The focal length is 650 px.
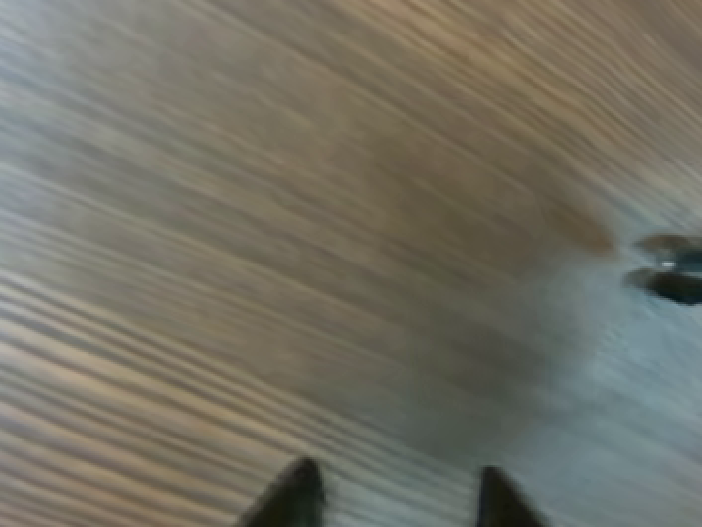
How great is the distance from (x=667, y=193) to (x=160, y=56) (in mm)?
181

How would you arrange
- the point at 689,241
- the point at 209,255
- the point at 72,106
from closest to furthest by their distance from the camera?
1. the point at 72,106
2. the point at 209,255
3. the point at 689,241

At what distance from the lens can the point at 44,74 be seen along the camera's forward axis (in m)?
0.186

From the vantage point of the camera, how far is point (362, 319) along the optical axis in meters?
0.227

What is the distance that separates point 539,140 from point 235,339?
4.86 inches

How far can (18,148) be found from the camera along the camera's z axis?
0.627 feet

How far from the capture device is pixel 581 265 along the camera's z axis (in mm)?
236

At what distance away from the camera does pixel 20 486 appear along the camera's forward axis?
0.743ft

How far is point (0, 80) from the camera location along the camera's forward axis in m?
0.184

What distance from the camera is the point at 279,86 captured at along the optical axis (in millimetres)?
197

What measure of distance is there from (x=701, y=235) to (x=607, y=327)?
0.167ft

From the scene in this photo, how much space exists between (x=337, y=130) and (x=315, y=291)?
54 mm

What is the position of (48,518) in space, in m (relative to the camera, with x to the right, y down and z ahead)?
(-0.104, 0.088, 0.232)

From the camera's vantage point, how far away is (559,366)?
24.9cm

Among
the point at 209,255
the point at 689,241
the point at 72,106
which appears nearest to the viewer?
the point at 72,106

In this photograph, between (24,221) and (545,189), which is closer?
(24,221)

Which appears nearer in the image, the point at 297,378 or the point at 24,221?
the point at 24,221

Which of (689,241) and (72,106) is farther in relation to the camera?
(689,241)

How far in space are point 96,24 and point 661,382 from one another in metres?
0.245

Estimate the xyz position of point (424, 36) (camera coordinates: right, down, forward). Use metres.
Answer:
(0.023, -0.070, 0.199)

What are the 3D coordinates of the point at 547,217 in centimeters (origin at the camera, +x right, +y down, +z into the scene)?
(7.1, -1.6, 22.6)

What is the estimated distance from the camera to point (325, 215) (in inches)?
8.37
